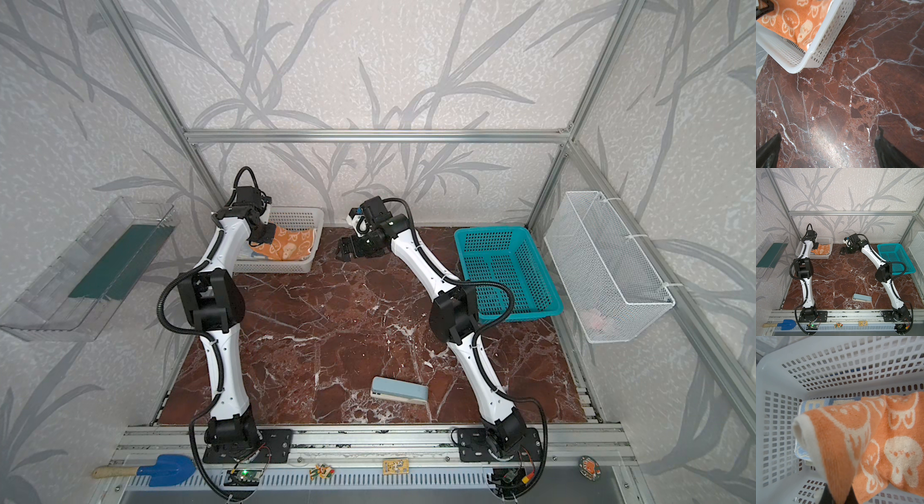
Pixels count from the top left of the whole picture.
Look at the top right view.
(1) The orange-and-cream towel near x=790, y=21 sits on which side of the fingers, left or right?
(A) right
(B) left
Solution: (B)
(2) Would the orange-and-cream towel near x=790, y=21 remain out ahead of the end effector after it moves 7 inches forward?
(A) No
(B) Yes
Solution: (B)
